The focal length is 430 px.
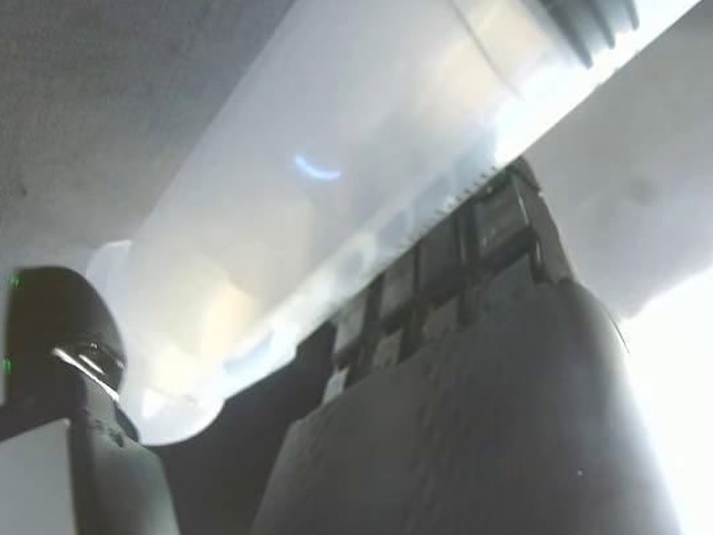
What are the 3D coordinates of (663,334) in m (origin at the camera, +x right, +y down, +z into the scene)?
(0.350, 0.076, 0.463)

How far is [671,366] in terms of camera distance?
0.468 meters

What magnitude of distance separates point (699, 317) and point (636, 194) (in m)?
0.156

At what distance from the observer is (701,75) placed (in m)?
0.411

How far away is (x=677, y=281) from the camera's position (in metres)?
0.448

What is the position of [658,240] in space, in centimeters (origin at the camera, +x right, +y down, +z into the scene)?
(32.7, -3.0, 44.5)

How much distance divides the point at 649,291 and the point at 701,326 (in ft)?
0.230

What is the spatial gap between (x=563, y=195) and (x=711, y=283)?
0.186m

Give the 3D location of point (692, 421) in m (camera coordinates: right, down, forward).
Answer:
(0.398, 0.183, 0.472)

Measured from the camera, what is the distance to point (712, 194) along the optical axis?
0.423m

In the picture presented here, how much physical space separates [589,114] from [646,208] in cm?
11.8

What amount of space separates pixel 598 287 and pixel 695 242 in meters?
0.106

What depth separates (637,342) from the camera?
1.553 ft

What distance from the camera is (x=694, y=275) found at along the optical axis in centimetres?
44.2

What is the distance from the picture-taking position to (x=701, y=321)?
0.448 m

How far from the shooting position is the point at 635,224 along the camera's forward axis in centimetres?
44.9

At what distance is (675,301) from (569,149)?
207 mm

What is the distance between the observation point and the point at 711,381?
1.499 ft
